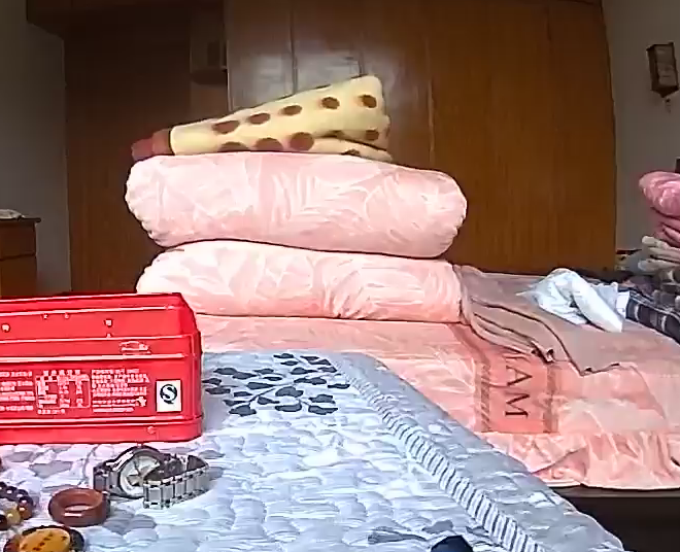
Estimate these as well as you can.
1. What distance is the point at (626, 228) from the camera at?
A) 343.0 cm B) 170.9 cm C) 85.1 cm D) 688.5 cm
A) 343.0 cm
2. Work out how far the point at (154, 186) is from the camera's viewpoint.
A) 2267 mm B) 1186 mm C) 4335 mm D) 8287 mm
B) 1186 mm
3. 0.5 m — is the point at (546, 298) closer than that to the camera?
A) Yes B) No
B) No
